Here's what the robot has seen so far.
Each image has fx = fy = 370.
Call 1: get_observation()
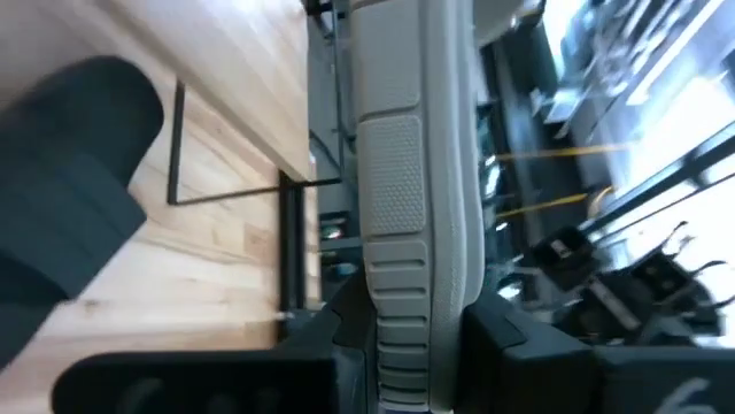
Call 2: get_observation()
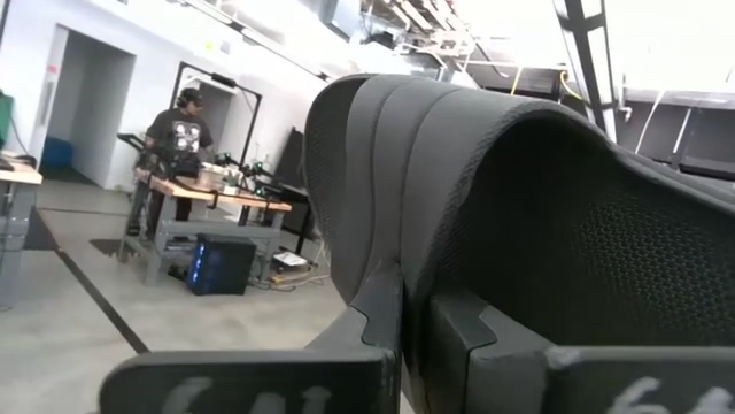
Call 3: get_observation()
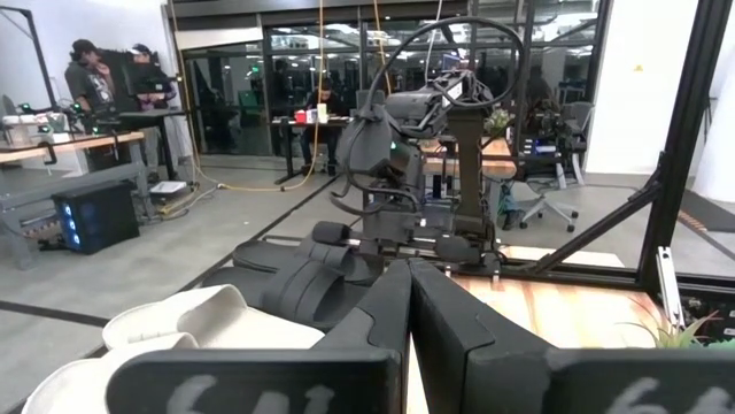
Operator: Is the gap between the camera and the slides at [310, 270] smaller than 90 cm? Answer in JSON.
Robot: {"answer": true}
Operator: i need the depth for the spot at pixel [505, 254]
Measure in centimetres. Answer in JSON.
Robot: {"answer_cm": 93.3}
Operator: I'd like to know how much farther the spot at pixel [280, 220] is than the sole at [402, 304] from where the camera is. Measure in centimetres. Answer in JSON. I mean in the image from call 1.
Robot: {"answer_cm": 55.8}
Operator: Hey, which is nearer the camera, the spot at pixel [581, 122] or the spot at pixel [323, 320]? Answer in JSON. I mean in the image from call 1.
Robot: {"answer": "spot at pixel [323, 320]"}
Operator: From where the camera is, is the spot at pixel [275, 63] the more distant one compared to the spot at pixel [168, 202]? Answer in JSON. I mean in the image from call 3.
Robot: {"answer": true}
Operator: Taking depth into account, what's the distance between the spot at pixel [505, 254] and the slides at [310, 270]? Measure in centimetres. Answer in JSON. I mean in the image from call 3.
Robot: {"answer_cm": 61.6}
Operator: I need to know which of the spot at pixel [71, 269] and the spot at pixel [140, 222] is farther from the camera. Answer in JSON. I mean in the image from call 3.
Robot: {"answer": "spot at pixel [140, 222]"}
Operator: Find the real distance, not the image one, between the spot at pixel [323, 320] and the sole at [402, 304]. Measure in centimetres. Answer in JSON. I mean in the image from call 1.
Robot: {"answer_cm": 1.7}
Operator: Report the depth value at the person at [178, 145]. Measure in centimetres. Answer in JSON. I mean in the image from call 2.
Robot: {"answer_cm": 322.3}
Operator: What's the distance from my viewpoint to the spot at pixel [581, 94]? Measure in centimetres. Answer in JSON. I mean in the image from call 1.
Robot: {"answer_cm": 397.9}
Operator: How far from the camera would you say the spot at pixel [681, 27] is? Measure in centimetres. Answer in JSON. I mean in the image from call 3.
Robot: {"answer_cm": 415.2}
